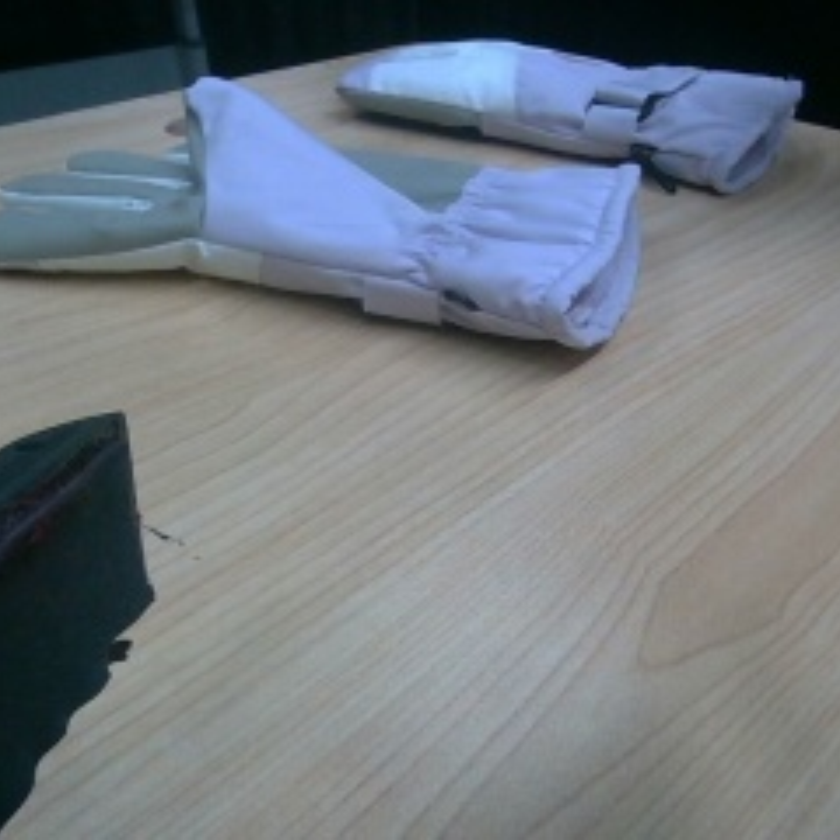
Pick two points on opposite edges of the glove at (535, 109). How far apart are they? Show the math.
Physical size ≈ 23.6 cm
Endpoints: (342, 83), (779, 142)
Size in pixels = √((779 − 342)² + (142 − 83)²) = 441 px
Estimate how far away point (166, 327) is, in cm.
25.6
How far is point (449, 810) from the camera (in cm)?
12.6
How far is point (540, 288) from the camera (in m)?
0.216
